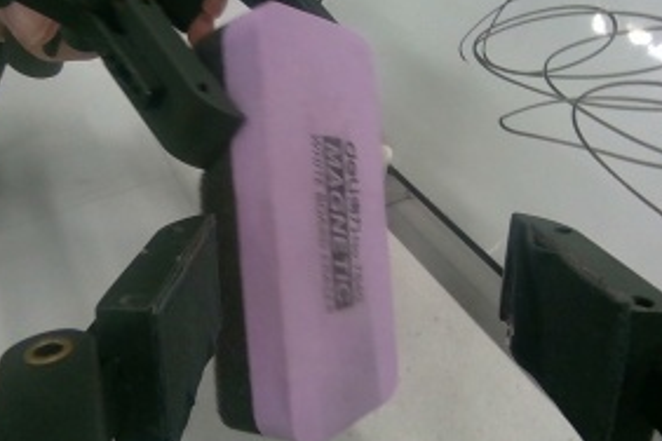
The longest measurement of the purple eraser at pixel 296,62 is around 10.8 cm.
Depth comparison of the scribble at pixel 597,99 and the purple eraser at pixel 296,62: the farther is the scribble.
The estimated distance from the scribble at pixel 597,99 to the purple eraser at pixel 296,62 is 12.3 cm.
